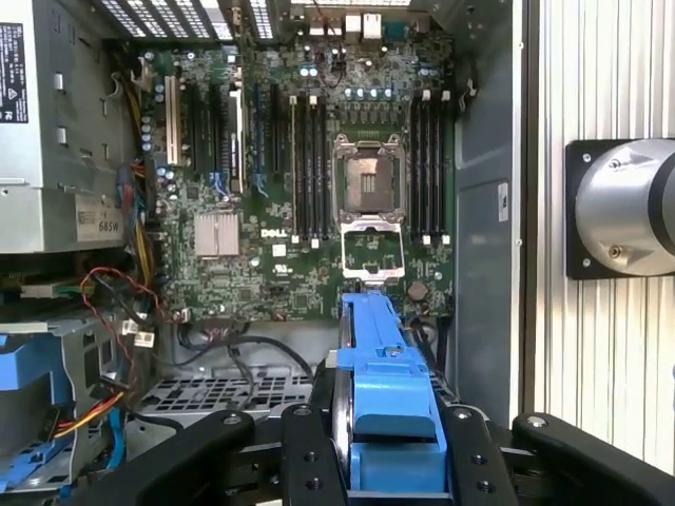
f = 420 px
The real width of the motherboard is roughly 307 mm.
